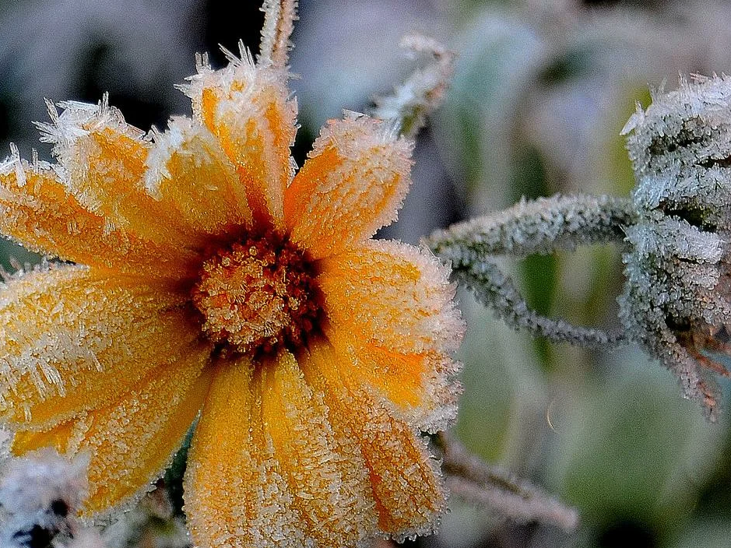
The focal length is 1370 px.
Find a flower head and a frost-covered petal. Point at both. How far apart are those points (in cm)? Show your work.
Flower head: at (225, 319), depth ~ 13.0 cm
Frost-covered petal: at (65, 221), depth ~ 12.1 cm
Difference in the image plane ~ 1.6 cm
Depth difference = 13.0 - 12.1 = 0.9 cm
Distance = sqrt(difference in the image plane**2 + depth difference**2) = sqrt(1.6**2 + 0.9**2) = 1.8 cm
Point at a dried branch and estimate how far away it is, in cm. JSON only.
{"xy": [500, 488], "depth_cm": 15.4}
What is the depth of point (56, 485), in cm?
12.1
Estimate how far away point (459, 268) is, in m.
0.138
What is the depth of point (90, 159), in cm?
11.7
